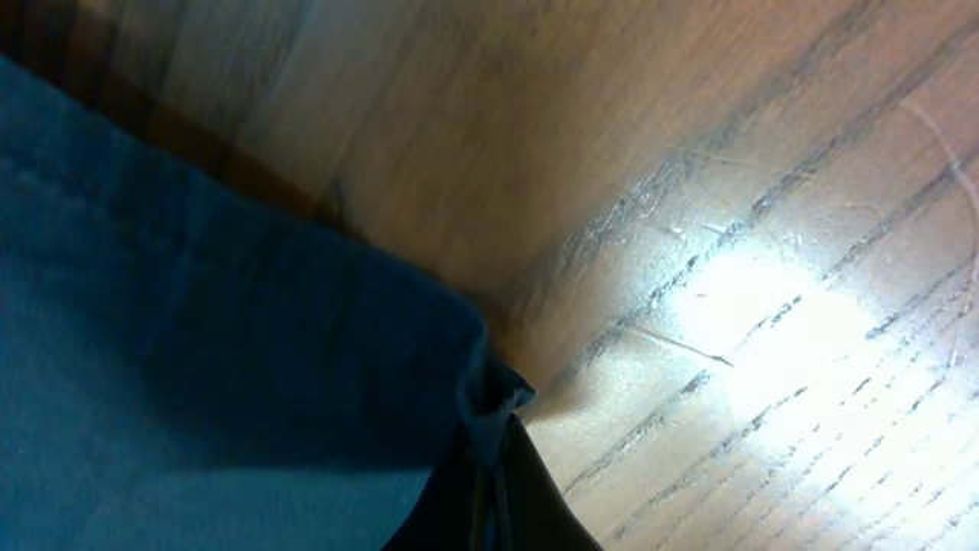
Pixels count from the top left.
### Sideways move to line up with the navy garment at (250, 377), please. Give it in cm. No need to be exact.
5 cm left

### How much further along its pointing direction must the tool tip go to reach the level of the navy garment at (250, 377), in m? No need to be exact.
0.01 m

